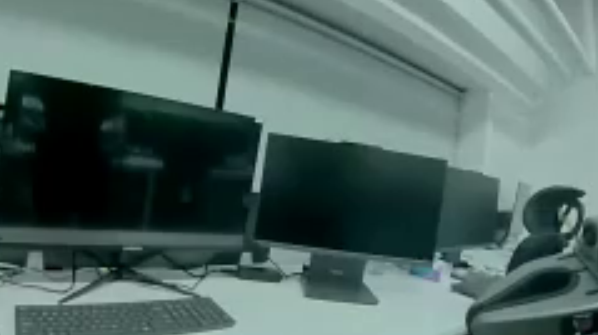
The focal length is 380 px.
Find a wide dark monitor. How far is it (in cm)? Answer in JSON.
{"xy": [93, 166], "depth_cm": 78.5}
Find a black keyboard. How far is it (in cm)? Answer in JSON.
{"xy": [116, 321], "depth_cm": 66.6}
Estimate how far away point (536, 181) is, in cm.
263.5
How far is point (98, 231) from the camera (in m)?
0.81
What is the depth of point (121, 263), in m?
0.93
